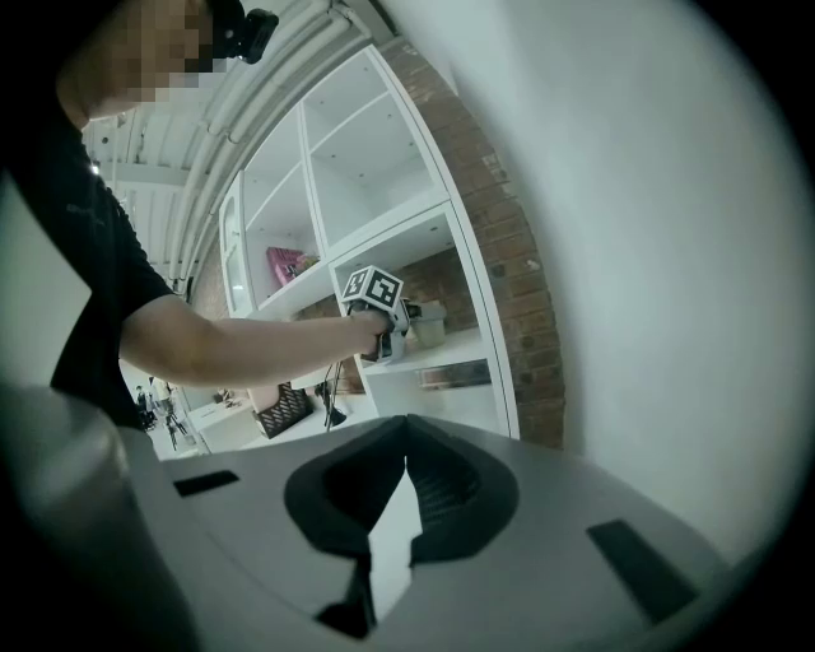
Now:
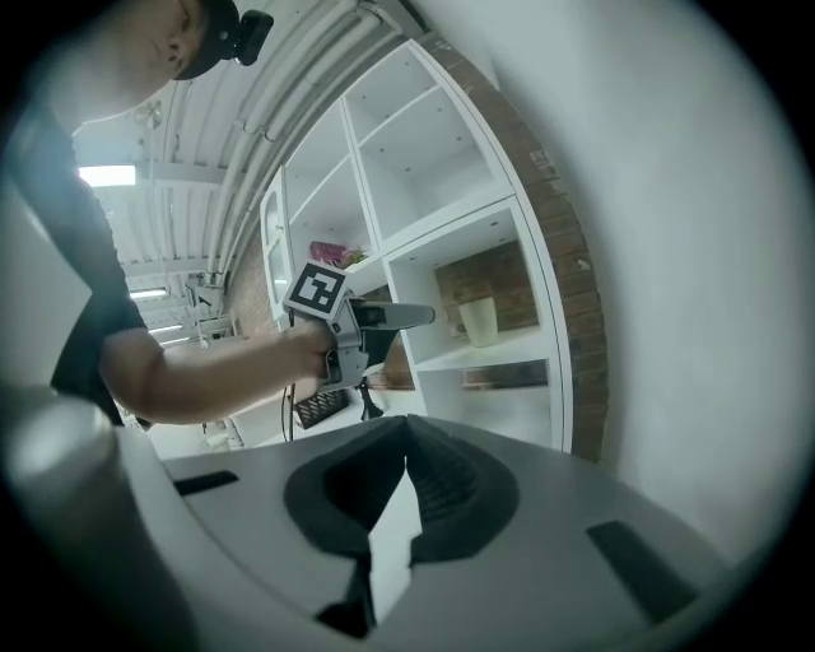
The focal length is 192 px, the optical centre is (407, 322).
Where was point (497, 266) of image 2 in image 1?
[448, 269]
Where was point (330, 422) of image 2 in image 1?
[295, 429]
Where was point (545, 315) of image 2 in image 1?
[481, 317]
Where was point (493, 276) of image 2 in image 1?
[444, 279]
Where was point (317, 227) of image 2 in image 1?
[274, 232]
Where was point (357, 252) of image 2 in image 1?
[312, 258]
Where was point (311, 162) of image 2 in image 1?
[270, 166]
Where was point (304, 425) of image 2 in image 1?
[269, 435]
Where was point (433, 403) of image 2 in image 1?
[386, 405]
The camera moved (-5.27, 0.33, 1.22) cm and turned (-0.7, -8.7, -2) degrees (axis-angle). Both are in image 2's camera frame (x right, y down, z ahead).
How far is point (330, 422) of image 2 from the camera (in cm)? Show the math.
In image 1: (295, 429)
Lens distortion: too large to triangulate
Estimated depth ~ 75.9 cm
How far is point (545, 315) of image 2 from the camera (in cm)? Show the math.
In image 1: (481, 317)
Lens distortion: too large to triangulate
Estimated depth ~ 25.3 cm
